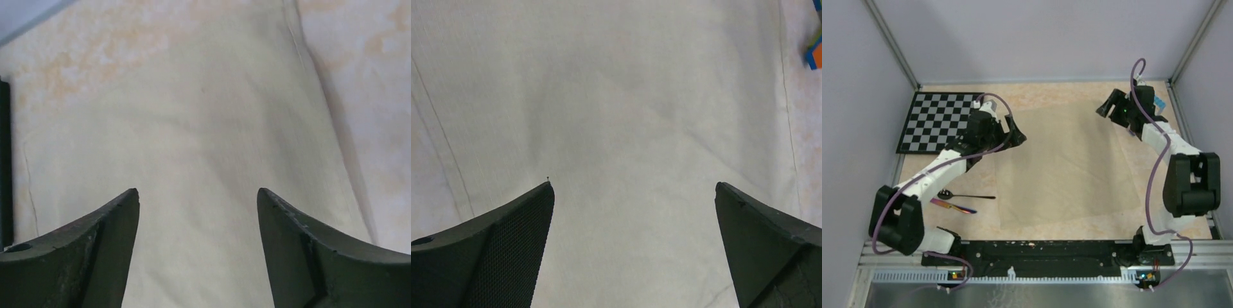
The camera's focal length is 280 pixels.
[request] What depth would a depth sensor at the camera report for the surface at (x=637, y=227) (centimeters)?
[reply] 31.6 centimetres
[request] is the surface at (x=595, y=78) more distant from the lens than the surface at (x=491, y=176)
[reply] yes
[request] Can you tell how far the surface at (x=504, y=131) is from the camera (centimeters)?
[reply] 24.6 centimetres
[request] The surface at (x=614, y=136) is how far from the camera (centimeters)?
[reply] 29.6 centimetres
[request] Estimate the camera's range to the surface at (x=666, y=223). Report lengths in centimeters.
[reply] 33.5 centimetres
